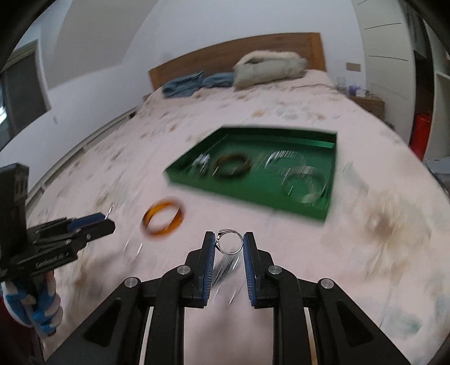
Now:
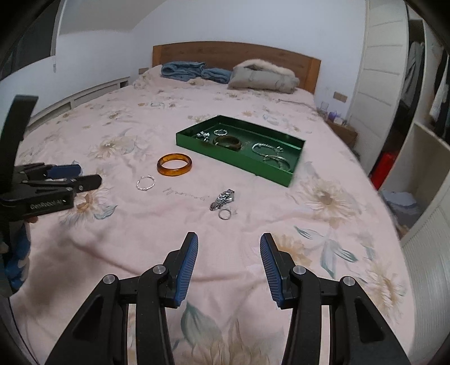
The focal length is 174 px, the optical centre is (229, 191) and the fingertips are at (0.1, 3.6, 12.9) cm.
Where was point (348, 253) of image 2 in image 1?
[413, 318]
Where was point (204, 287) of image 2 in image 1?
out of view
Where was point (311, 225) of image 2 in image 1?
[364, 291]
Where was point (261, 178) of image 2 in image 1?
[283, 215]
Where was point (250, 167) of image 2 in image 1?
[264, 203]
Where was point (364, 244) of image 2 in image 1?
[434, 292]
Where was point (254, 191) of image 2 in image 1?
[274, 242]
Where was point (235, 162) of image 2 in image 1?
[243, 195]
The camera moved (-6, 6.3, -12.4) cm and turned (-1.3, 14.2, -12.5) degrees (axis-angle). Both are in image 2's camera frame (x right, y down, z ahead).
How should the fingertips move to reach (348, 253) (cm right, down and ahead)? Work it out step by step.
Match in image 1: (413, 318)
Lens distortion: too large to triangulate
Estimated depth: about 21.9 cm
Right of the camera: about 19.4 cm
Down from the camera: about 10.1 cm
From the fingertips = (right, down, depth) - fingertips = (19.4, 10.1, 21.9) - (0.1, 3.6, 12.9) = (19.3, 6.5, 9.0) cm
Between the fingers? no
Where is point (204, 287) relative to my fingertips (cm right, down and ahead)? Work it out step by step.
Match in image 1: out of view, so can't triangulate
Estimated depth: about 18.3 cm
Right of the camera: about -2.9 cm
Down from the camera: about 11.5 cm
From the fingertips = (right, down, depth) - fingertips = (-2.9, 11.5, 18.3) - (0.1, 3.6, 12.9) = (-3.0, 7.9, 5.4) cm
Between the fingers? no
